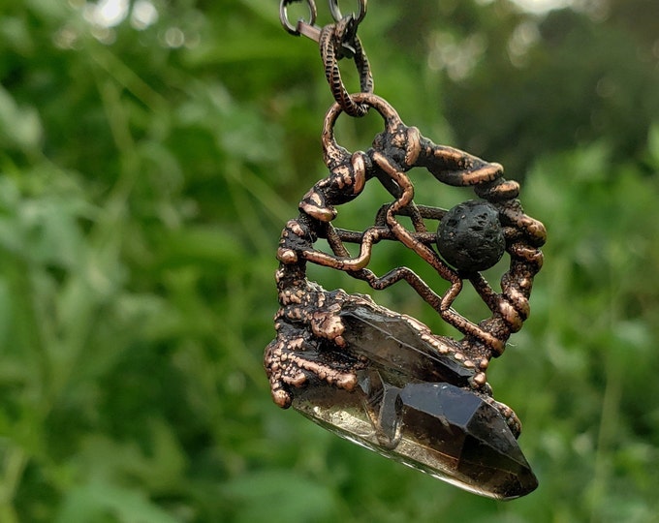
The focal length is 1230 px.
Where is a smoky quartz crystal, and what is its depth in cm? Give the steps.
Location: (419, 407)
Edge pixels: (345, 349), (533, 488)
Size in pixels = sqrt((533 - 345)^2 + (488 - 349)^2) = 234 px
True size ≈ 2.6 cm
Distance from the camera = focal length * true size / size in pixels = 1230 * 2.6 / 234 = 13.7 cm
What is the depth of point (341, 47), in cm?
14.9
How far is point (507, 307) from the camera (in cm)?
14.2
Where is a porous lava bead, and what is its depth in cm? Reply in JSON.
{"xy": [471, 236], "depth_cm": 13.8}
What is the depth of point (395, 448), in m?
0.14
